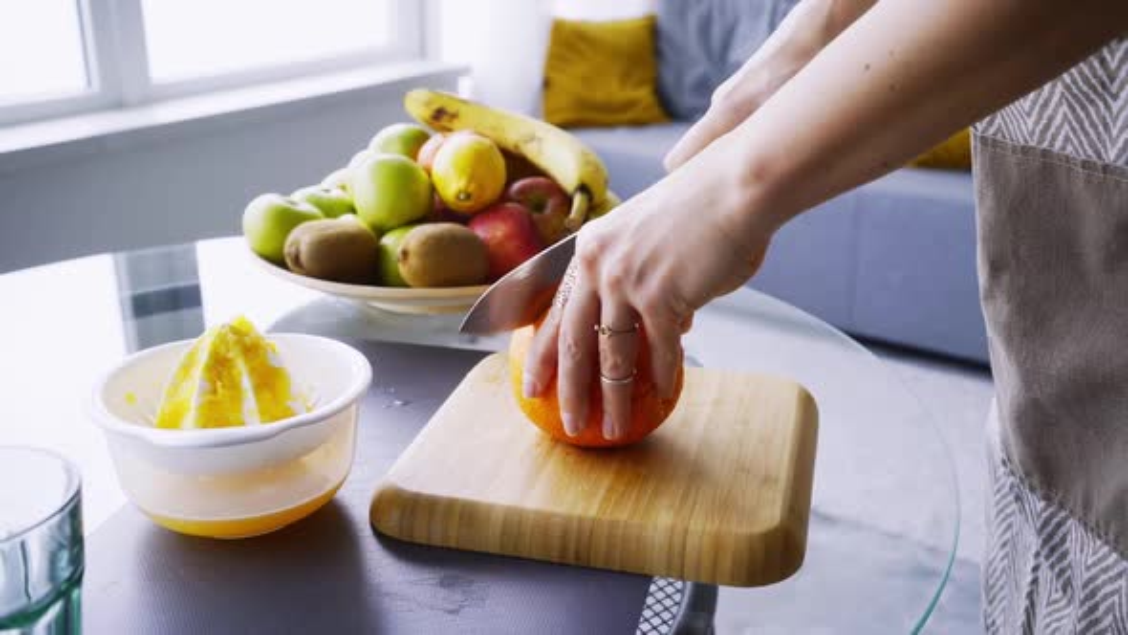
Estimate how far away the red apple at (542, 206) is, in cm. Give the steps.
Endpoints: (521, 178), (567, 234)
Real span ≈ 8.9 cm
Span in pixels = √((567 - 521)² + (234 - 178)²) = 72 px
Focal length ≈ 1070 px
Distance from the camera = focal length · real span / span in pixels = 1070 · 8.9 / 72 = 132.3 cm
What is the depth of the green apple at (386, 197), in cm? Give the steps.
Endpoints: (350, 193), (433, 193)
Real span ≈ 9.4 cm
Span in pixels = 433 - 350 = 83 px
Distance from the camera = focal length · real span / span in pixels = 1070 · 9.4 / 83 = 121.2 cm
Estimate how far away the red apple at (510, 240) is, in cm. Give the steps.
Endpoints: (490, 206), (517, 266)
Real span ≈ 7.2 cm
Span in pixels = √((517 - 490)² + (266 - 206)²) = 66 px
Distance from the camera = focal length · real span / span in pixels = 1070 · 7.2 / 66 = 116.7 cm
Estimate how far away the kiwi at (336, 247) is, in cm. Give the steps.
Endpoints: (282, 250), (378, 250)
Real span ≈ 10.2 cm
Span in pixels = 378 - 282 = 96 px
Distance from the camera = focal length · real span / span in pixels = 1070 · 10.2 / 96 = 113.7 cm
